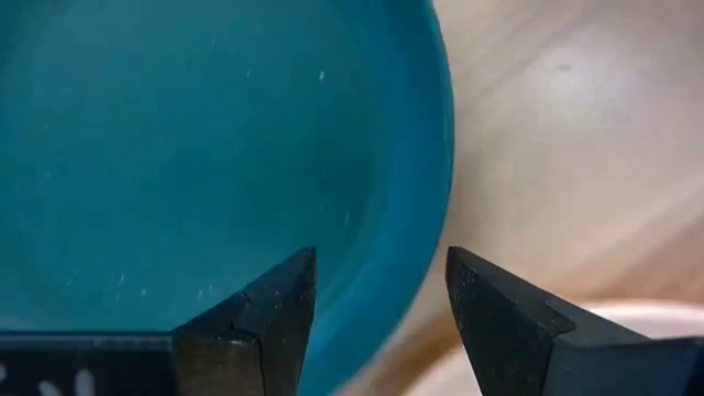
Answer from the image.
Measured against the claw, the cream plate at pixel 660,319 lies right.
